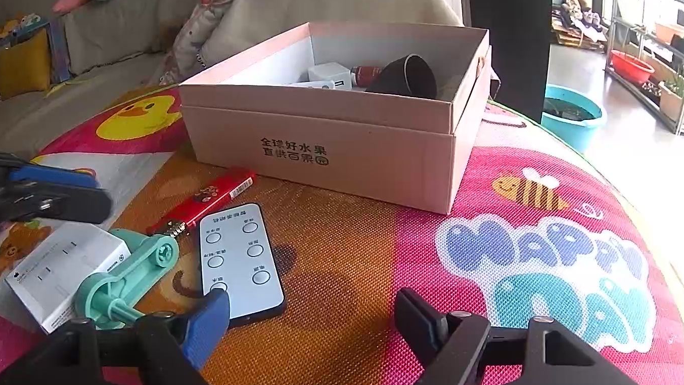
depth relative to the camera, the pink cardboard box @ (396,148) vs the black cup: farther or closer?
Closer
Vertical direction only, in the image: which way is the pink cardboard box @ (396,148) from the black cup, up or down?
Down
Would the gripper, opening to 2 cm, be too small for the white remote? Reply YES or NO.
YES
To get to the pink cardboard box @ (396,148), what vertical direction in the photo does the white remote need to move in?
Up
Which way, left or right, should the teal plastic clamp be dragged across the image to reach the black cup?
Right
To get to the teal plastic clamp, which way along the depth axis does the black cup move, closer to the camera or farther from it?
Closer
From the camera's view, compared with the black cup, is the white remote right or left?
Left
